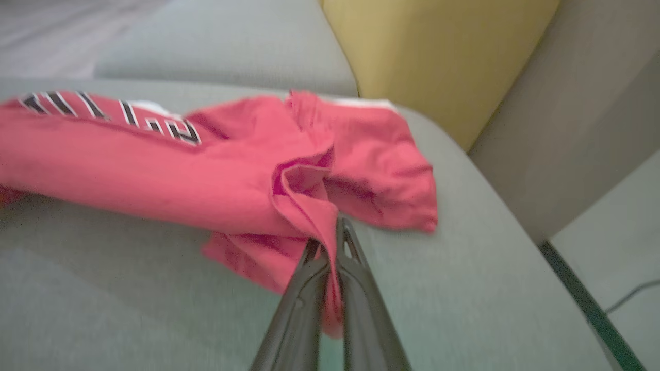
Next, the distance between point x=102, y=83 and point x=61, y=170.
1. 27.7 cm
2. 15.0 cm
1
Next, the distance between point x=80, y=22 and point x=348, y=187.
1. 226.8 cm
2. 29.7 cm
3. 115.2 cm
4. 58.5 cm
1
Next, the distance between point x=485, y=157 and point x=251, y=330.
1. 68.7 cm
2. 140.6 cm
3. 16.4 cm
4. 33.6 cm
1
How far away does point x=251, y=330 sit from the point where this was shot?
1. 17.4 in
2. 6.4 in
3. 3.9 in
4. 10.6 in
2
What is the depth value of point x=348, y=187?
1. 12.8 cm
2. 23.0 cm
2
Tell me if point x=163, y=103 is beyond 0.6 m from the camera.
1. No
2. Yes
1
